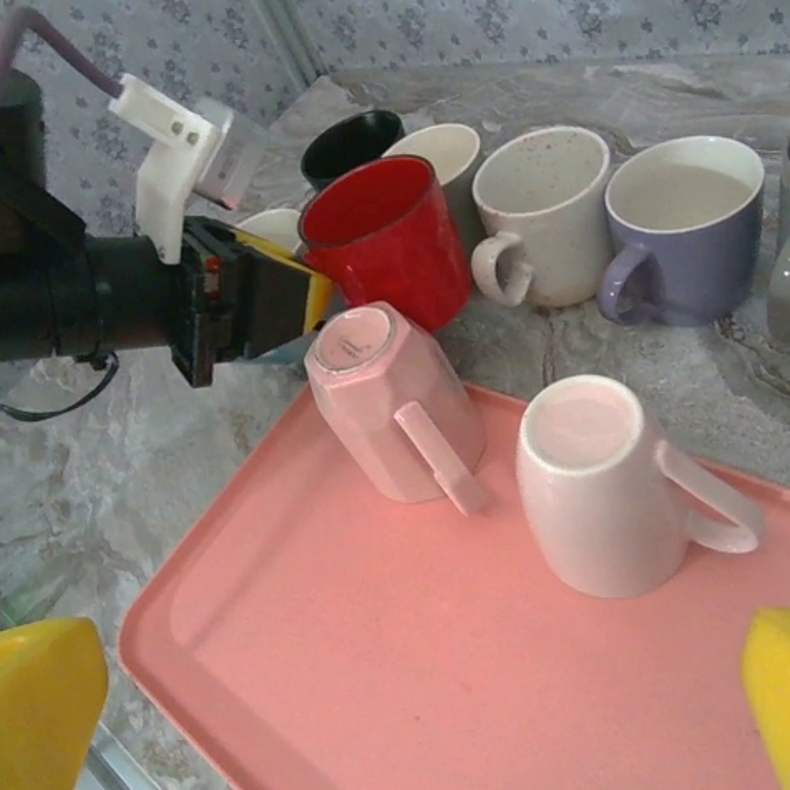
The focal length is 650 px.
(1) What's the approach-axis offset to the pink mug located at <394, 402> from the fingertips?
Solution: About 23.7 cm.
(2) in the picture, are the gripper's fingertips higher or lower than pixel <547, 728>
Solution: Higher.
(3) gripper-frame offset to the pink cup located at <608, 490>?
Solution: 7.8 cm right, 7.6 cm down and 15.6 cm forward.
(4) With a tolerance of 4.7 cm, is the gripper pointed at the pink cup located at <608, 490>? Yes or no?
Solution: No.
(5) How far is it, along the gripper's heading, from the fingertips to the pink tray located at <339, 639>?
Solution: About 20.8 cm.
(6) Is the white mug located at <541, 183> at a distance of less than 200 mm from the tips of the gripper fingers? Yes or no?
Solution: No.
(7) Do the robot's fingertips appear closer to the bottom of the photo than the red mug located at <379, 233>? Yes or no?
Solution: Yes.
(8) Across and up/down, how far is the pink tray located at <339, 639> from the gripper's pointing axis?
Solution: 4.5 cm left and 21.1 cm down.
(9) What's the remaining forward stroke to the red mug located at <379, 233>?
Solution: About 28.9 cm.
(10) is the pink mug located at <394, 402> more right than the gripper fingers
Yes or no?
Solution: No.
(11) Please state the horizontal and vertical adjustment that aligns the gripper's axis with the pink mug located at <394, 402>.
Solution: 1.2 cm left and 7.4 cm down.
